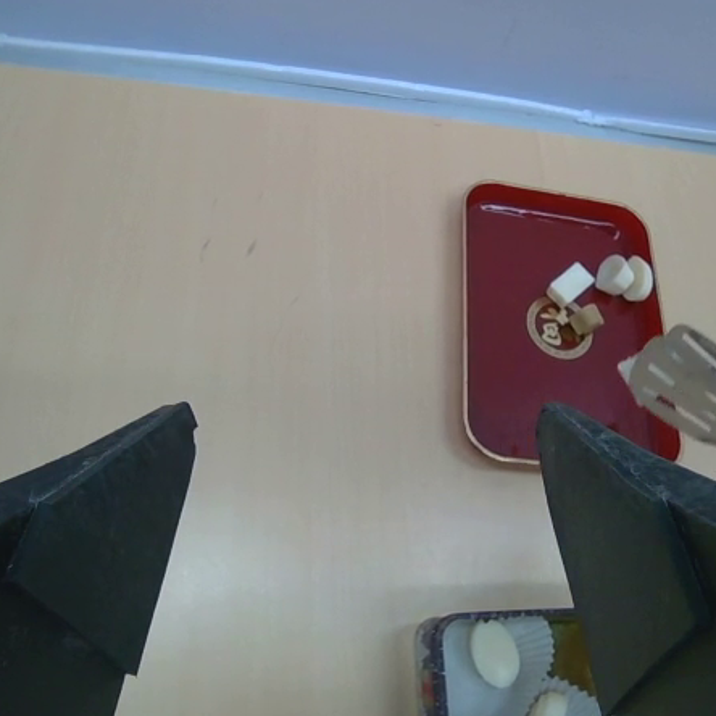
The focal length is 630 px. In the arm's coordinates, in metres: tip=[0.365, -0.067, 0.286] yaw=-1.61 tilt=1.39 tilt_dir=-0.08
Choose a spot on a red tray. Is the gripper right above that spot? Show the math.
Red tray: pixel (526, 234)
Spot straight below the gripper: (295, 581)
Offset right in the image: about 0.176 m
Offset up in the image: about 0.280 m
Image right, in the arm's axes = (cos(yaw), sin(yaw)) = (cos(-1.61), sin(-1.61)) = (-0.039, -0.999)
Image up, in the arm's axes = (-sin(yaw), cos(yaw)) = (0.999, -0.039)
Move = offset right * image right + offset up * image up = 0.176 * (-0.039, -0.999) + 0.280 * (0.999, -0.039) = (0.273, -0.187) m
New position = tip + move = (0.365, -0.067) + (0.273, -0.187) = (0.638, -0.254) m
Length of the move = sqrt(0.273^2 + (-0.187)^2) = 0.331 m
Lined up (within 0.02 m)? 0.331 >= 0.02, so no
